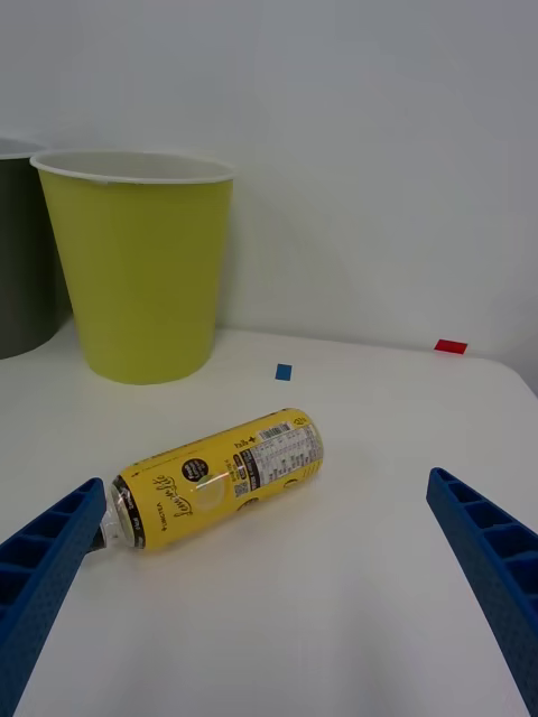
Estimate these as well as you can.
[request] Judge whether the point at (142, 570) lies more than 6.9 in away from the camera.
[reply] yep
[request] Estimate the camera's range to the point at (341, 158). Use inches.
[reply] 20.8 in.
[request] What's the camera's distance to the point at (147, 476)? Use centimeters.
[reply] The depth is 30.9 cm.
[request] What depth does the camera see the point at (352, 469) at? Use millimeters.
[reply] 419 mm or so.
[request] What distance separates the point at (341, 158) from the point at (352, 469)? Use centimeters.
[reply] 36.5 cm
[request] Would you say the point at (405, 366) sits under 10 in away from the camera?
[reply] nope
